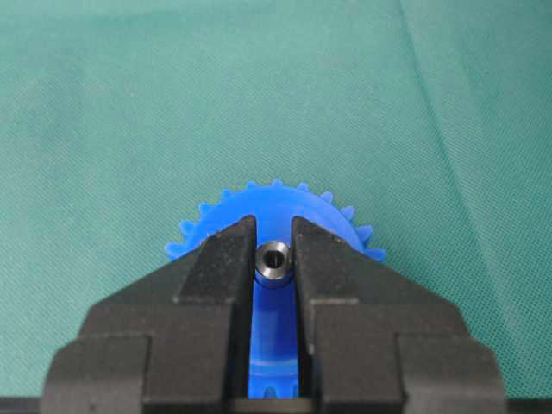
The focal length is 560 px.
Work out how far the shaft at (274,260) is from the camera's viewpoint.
The camera is 15.1 centimetres from the shaft at (274,260).

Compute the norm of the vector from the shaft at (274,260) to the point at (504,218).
My estimate is 12.1 centimetres.

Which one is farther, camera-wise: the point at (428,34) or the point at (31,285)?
My answer is the point at (428,34).

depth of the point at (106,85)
About 26.0 centimetres from the camera.

